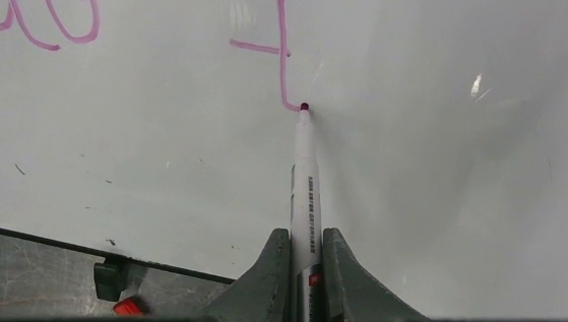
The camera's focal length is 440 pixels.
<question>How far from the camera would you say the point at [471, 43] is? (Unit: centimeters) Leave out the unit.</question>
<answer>16</answer>
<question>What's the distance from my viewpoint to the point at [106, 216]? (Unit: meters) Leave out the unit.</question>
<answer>0.25</answer>
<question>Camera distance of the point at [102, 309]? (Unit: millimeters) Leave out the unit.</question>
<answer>291</answer>
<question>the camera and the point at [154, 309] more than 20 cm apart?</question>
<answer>Yes.</answer>
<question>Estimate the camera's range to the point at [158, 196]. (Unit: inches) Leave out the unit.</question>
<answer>9</answer>
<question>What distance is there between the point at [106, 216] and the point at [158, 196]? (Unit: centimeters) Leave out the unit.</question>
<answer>4</answer>
